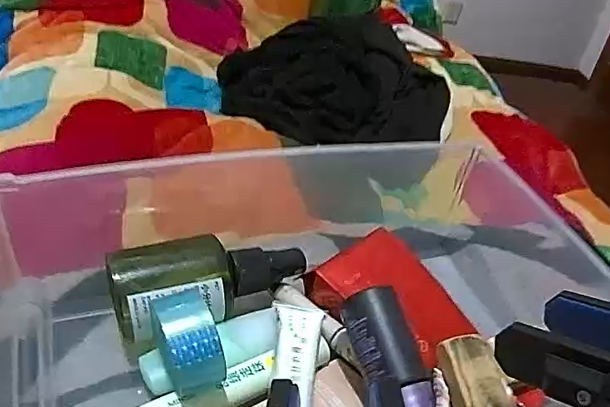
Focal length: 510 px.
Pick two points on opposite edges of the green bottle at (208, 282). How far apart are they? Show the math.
Physical size ≈ 3.8 cm
Endpoints: (196, 237), (220, 321)
Size in the image = √((220 − 196)² + (321 − 237)²) = 87 px
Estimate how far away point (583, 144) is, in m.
1.832
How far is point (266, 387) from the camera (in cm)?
20.2
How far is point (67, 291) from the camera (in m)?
0.226
